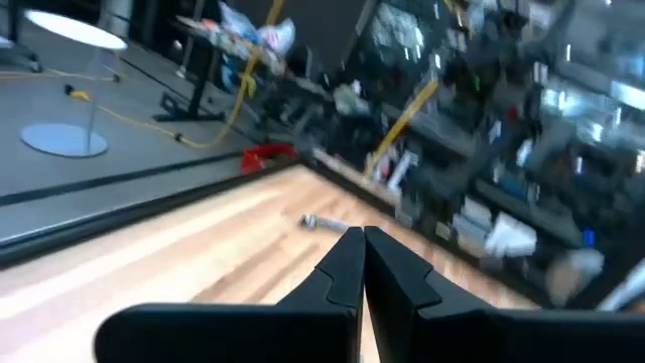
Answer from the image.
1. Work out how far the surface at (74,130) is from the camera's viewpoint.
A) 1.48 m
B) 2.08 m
B) 2.08 m
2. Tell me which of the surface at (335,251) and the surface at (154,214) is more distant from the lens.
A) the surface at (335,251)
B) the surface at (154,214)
B) the surface at (154,214)
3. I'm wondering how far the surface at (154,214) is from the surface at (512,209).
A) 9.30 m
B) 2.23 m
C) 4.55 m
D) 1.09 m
D) 1.09 m
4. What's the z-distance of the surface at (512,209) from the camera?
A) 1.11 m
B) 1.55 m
A) 1.11 m
